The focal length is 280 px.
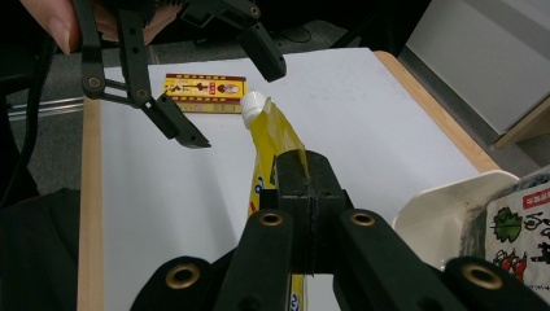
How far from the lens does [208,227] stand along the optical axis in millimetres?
314

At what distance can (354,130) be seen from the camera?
1.425ft

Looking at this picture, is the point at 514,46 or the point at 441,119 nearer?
the point at 441,119

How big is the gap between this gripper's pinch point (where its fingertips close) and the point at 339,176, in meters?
0.276

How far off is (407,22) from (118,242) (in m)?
1.529

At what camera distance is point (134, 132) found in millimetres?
381

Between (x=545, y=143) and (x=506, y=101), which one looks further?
(x=545, y=143)

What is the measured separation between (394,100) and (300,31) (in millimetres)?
1465

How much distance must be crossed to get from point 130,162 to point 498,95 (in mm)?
1532

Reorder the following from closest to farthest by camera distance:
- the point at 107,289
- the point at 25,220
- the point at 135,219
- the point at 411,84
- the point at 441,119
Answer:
the point at 107,289 < the point at 135,219 < the point at 25,220 < the point at 441,119 < the point at 411,84

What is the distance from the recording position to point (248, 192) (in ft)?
1.135

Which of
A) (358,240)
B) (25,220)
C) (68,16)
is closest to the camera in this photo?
(358,240)

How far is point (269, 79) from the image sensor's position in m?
0.218

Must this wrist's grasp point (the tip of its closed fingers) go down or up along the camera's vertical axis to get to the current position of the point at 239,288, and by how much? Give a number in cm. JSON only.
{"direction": "down", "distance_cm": 1.7}

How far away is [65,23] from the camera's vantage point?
0.148m

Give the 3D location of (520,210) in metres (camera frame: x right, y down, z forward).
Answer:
(0.210, 0.047, 0.238)

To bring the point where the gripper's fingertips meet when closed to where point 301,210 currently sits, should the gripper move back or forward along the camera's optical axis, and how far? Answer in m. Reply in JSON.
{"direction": "back", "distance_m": 0.032}

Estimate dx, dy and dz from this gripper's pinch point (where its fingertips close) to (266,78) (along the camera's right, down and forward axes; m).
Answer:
(-0.015, -0.066, 0.106)

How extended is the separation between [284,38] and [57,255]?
1638 millimetres

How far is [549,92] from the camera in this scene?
110.3cm

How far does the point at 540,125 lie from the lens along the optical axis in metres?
1.276

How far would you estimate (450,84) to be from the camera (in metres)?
1.472

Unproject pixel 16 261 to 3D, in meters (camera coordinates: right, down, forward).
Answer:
(-0.304, 0.125, 0.330)

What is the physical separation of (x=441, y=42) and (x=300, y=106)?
1.402 meters

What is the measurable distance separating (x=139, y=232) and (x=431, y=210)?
12.66 inches

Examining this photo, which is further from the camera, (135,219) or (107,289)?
(135,219)

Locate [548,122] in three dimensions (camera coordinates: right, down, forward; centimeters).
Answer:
(124.4, -14.9, 127.5)
